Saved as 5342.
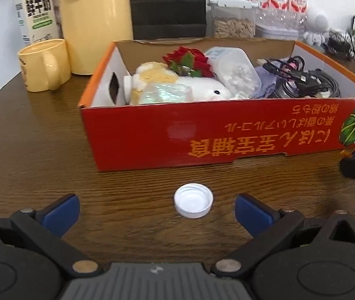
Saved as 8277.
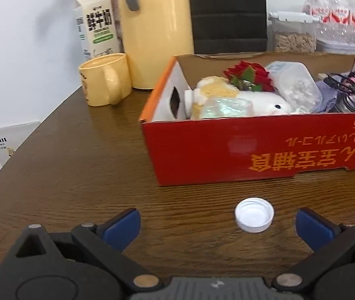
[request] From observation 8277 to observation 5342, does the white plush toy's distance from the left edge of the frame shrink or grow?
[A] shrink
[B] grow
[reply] A
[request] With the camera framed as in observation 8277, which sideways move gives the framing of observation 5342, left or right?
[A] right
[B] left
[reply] A
